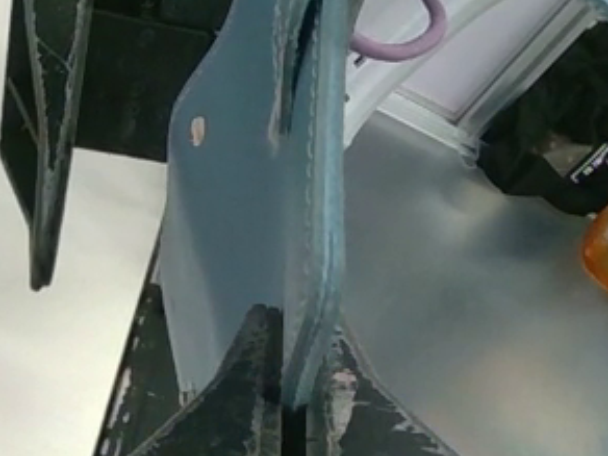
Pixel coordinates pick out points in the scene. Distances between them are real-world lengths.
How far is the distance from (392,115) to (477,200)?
129mm

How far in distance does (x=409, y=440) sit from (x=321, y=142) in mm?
44

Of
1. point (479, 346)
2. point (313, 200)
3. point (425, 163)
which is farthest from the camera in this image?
point (425, 163)

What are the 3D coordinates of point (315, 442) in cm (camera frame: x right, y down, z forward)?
(0.1, 2.1, 8.8)

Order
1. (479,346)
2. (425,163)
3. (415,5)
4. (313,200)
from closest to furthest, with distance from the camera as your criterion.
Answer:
(313,200), (415,5), (479,346), (425,163)

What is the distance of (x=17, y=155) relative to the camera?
11.05 inches

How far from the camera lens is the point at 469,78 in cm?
96.8

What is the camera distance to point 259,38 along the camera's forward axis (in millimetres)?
156

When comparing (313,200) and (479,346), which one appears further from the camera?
(479,346)

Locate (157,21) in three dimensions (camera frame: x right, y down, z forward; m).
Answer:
(-0.046, -0.065, 0.282)

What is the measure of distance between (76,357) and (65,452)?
7.0 centimetres

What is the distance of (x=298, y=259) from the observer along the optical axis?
11.9 cm

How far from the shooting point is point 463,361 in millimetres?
801

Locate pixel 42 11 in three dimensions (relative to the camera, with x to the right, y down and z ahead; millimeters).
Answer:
(-71, -59, 243)

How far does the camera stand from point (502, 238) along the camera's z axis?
93.8 centimetres

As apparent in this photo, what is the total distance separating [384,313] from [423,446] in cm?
70.6

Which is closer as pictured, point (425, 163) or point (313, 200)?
point (313, 200)

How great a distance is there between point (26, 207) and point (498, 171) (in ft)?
2.526

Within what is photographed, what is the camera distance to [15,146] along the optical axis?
284mm

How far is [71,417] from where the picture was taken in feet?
1.951

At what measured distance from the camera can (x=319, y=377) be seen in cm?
10.4

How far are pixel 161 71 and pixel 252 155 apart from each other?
0.148 metres
